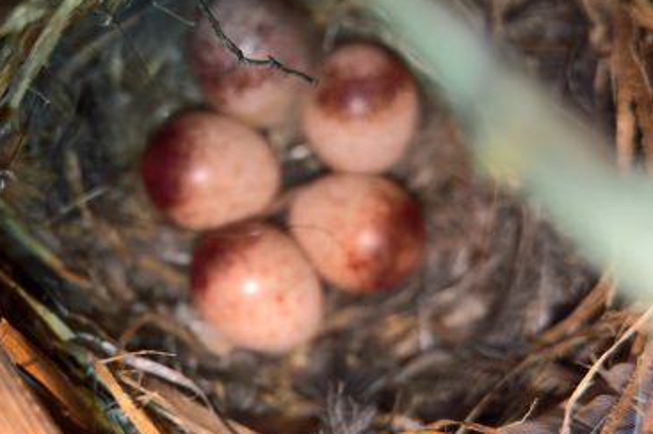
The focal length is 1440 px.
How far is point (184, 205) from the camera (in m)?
0.166
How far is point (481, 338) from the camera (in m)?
0.172
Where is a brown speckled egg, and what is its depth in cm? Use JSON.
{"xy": [253, 41], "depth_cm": 16.5}
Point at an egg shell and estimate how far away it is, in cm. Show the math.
Position in the image: (209, 169)
Endpoints: (141, 162), (278, 178)
Apparent size = √((278 - 141)² + (178 - 162)²) = 138 px
Physical size ≈ 1.6 cm
Depth = focal length × physical size / apparent size = 1440 × 1.6 / 138 = 16.7 cm
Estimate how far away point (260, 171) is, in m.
0.167
